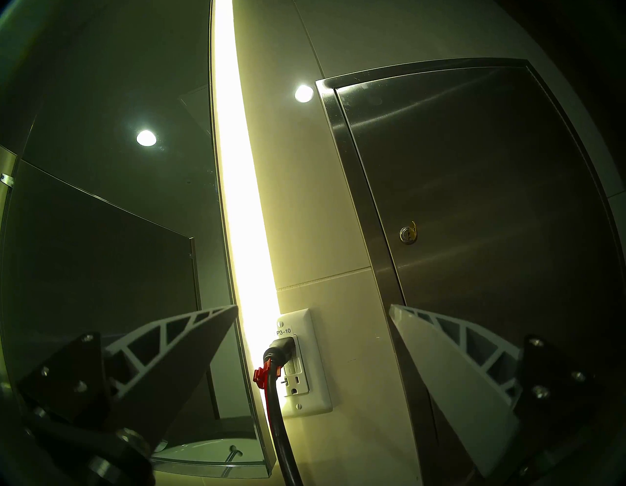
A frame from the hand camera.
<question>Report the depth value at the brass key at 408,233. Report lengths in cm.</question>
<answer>~28.7 centimeters</answer>
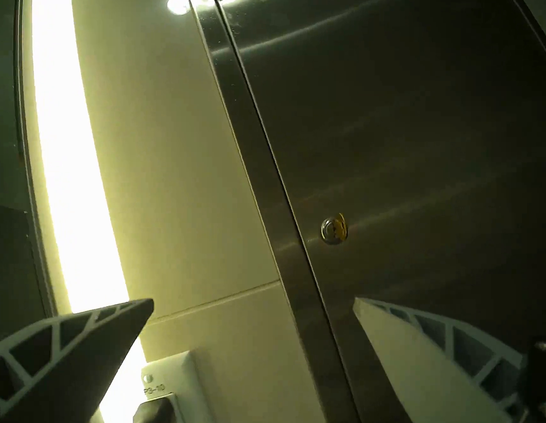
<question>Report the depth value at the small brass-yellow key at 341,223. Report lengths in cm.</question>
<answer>~25.8 centimeters</answer>
